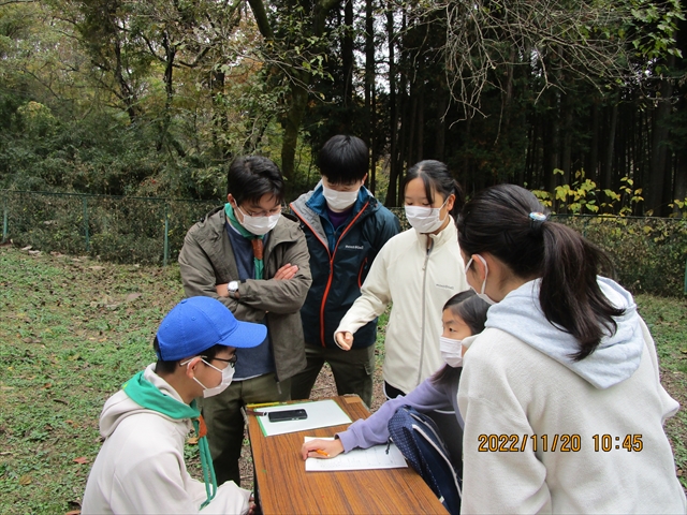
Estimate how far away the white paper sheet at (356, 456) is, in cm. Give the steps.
Opposite edges: (304, 461), (403, 456)
Actual span ≈ 35.7 cm
Span in the image = √((403 - 304)² + (461 - 456)²) = 99 px
Focal length ≈ 510 px
Distance from the camera = focal length × actual span / span in the image = 510 × 35.7 / 99 = 183.9 cm
